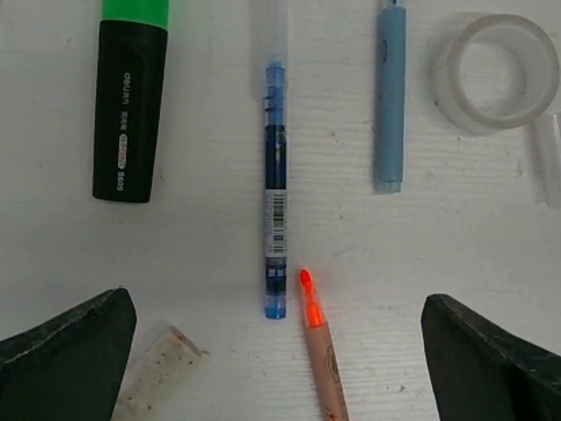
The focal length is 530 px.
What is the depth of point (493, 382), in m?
0.095
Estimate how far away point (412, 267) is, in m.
0.249
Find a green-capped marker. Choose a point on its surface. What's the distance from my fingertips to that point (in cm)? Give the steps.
Where the fingertips would meet: at (275, 304), depth ≈ 14.9 cm
Green-capped marker: at (132, 57), depth ≈ 21.6 cm
Ahead = object depth - fingertip depth = 21.6 - 14.9 = 6.7 cm
Right of the fingertips ≈ -6.1 cm
Down from the fingertips ≈ -9.3 cm
Straight-line distance = sqrt(ahead^2 + right^2 + down^2) = sqrt(6.7^2 + (-6.1)^2 + (-9.3)^2) = 13.0 cm
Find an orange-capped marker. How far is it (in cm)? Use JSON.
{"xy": [321, 351], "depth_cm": 24.0}
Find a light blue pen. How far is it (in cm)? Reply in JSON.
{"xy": [393, 15], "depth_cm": 23.2}
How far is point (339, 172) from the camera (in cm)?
24.2
